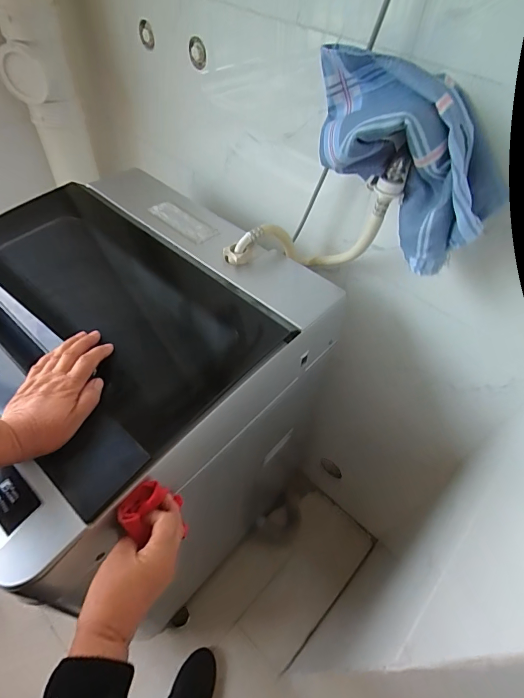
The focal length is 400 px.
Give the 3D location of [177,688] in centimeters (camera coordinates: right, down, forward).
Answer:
(-19.9, 79.9, 93.9)

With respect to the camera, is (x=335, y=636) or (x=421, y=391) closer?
(x=421, y=391)

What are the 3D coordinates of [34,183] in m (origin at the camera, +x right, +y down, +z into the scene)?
(-0.602, -0.438, 1.060)

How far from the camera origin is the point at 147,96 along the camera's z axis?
1.001 meters

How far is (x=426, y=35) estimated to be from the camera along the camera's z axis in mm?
451

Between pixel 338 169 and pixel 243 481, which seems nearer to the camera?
pixel 338 169

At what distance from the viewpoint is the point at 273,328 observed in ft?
1.779

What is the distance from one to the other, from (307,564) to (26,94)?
139.1 centimetres

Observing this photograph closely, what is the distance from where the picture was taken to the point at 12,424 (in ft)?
1.390

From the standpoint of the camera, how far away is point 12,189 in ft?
3.490

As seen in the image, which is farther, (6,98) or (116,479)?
(6,98)

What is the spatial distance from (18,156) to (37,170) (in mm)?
50

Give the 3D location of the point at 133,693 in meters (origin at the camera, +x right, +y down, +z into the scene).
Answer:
(-0.287, 0.770, 0.893)

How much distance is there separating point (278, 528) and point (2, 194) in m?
1.253

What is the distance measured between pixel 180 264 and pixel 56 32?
1.819 ft

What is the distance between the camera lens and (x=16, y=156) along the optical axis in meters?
1.014

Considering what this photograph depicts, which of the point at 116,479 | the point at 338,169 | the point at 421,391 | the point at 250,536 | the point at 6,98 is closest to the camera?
the point at 116,479

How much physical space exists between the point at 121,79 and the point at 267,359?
36.20 inches

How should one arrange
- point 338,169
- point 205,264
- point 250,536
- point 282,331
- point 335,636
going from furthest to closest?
point 250,536 > point 335,636 > point 205,264 > point 282,331 > point 338,169

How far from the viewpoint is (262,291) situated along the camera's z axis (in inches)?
26.61

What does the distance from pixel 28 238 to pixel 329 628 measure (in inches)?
47.08

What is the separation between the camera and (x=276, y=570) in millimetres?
1206

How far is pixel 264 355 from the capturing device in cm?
52.6
